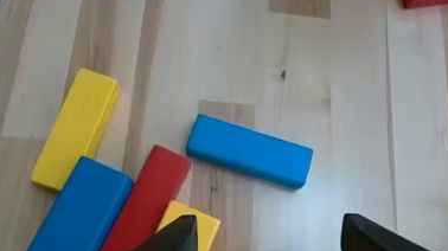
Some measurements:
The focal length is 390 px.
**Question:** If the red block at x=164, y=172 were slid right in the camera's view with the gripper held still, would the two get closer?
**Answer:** yes

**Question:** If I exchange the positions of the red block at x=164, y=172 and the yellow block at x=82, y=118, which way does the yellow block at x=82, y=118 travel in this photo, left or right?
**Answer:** right

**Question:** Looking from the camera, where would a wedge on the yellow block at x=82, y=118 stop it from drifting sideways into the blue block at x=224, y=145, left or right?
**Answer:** right

